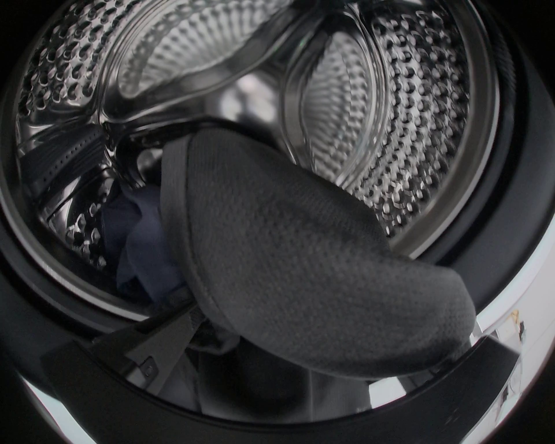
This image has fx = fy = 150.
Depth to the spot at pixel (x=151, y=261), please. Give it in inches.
3.3 inches, roughly.
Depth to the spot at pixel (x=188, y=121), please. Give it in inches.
6.3 inches, roughly.
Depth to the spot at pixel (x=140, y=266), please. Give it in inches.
3.1 inches, roughly.
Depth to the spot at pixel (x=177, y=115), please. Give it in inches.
6.0 inches, roughly.
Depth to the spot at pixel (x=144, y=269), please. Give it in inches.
3.2 inches, roughly.
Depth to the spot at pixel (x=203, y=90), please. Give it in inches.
5.4 inches, roughly.
